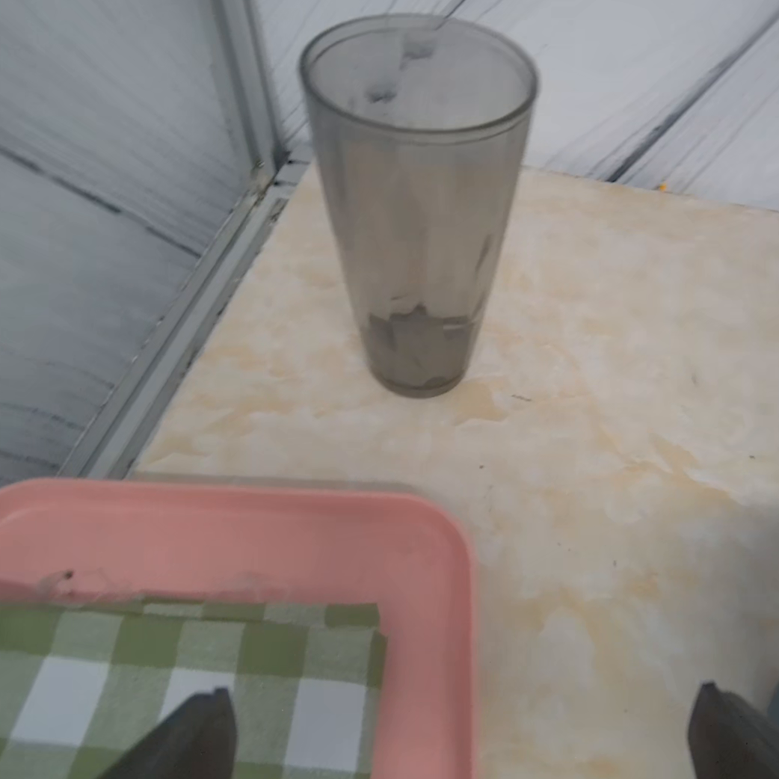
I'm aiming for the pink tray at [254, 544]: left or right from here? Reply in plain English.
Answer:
To reach the pink tray at [254, 544], the hand has to go left.
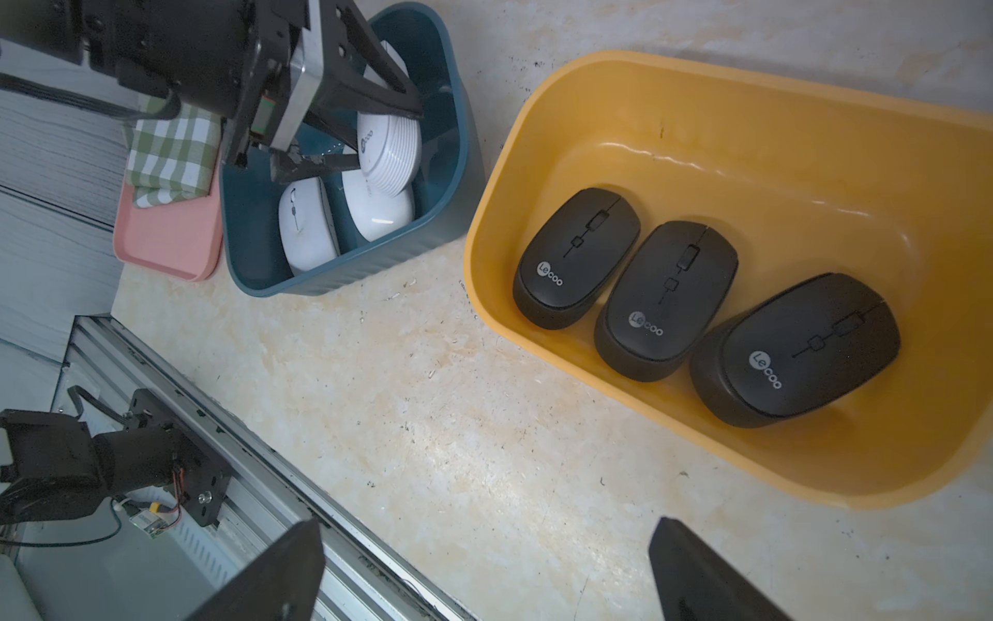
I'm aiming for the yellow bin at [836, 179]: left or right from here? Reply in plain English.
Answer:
To reach the yellow bin at [836, 179], the hand has to go right.
